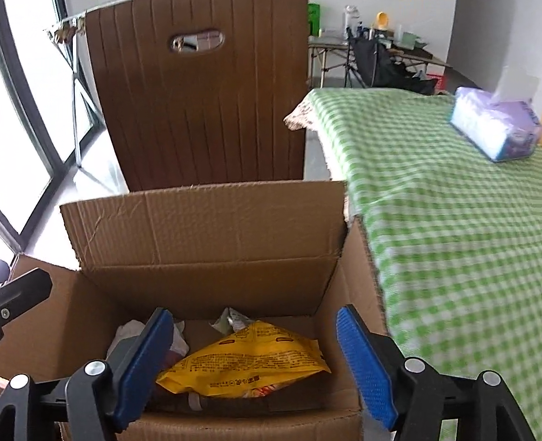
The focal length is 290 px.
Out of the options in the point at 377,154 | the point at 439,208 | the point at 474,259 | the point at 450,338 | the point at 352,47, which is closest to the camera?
the point at 450,338

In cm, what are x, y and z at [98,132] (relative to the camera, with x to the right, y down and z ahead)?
(-133.6, -70.8, 187.8)

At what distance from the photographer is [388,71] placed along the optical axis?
121.4cm

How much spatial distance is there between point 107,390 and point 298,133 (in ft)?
1.648

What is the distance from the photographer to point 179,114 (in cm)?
47.3

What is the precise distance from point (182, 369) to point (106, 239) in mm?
167

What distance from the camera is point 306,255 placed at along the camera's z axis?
286 mm

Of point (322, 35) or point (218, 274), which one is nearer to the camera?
point (218, 274)

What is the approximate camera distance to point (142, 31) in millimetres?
378

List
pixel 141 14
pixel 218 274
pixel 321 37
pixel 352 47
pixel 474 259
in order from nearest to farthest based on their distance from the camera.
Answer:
1. pixel 474 259
2. pixel 218 274
3. pixel 141 14
4. pixel 352 47
5. pixel 321 37

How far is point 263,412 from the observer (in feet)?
1.082

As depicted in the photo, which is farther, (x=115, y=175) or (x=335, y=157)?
(x=115, y=175)

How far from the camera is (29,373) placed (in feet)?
0.579

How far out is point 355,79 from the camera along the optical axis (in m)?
1.701

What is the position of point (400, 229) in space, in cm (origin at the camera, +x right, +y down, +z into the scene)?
(9.9, 0.6, 20.3)

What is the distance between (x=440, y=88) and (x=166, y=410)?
299.5 centimetres

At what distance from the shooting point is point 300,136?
1.678 ft

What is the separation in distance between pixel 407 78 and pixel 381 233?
56.16 inches

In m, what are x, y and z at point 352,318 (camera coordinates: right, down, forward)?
(0.031, 0.036, 0.099)

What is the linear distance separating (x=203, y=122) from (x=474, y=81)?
392.0 cm

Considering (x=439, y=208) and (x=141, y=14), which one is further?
(x=141, y=14)

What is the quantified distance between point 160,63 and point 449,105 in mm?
489

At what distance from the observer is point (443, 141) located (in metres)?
0.294
